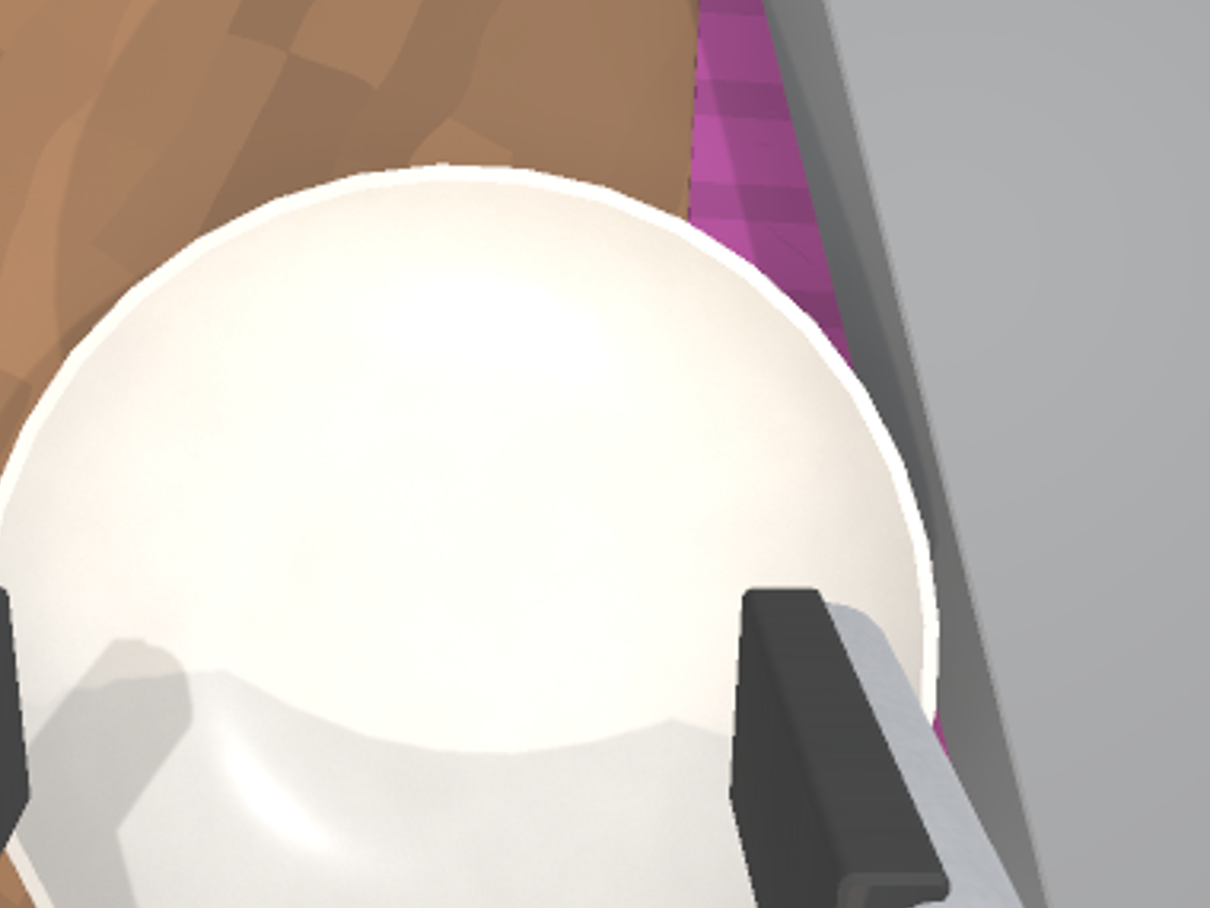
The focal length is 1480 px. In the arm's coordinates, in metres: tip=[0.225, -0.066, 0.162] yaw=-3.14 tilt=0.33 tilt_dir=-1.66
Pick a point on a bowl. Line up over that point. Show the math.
Bowl: pixel (428, 587)
Going straight down, the gripper lands at: (425, 504)
Gap right in the picture ≈ 0.001 m
Gap up in the picture ≈ -0.019 m
Picture right, in the arm's axes = (cos(yaw), sin(yaw)) = (cos(-3.14), sin(-3.14)) = (-1.000, -0.002)
Picture up, in the arm's axes = (-sin(yaw), cos(yaw)) = (0.002, -1.000)
Move = gap right × picture right + gap up × picture up = 0.001 × (-1.000, -0.002) + (-0.019) × (0.002, -1.000) = (-0.001, 0.019) m
Target = tip + move = (0.225, -0.066) + (-0.001, 0.019) = (0.224, -0.047) m
Distance to move = √((-0.001)² + 0.019²) = 0.019 m
Lined up to begin with (within 0.02 m)? 0.019 < 0.02, so yes
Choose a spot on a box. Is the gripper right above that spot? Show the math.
Box: pixel (1106, 326)
Going straight down, the gripper lands at: (425, 504)
Gap right in the picture ≈ 0.137 m
Gap up in the picture ≈ 0.039 m
Picture right, in the arm's axes = (cos(yaw), sin(yaw)) = (cos(-3.14), sin(-3.14)) = (-1.000, -0.002)
Picture up, in the arm's axes = (-sin(yaw), cos(yaw)) = (0.002, -1.000)
Move = gap right × picture right + gap up × picture up = 0.137 × (-1.000, -0.002) + 0.039 × (0.002, -1.000) = (-0.137, -0.039) m
Target = tip + move = (0.225, -0.066) + (-0.137, -0.039) = (0.088, -0.105) m
Distance to move = √((-0.137)² + (-0.039)²) = 0.142 m
Lined up (within 0.02 m)? 0.142 ≥ 0.02, so no
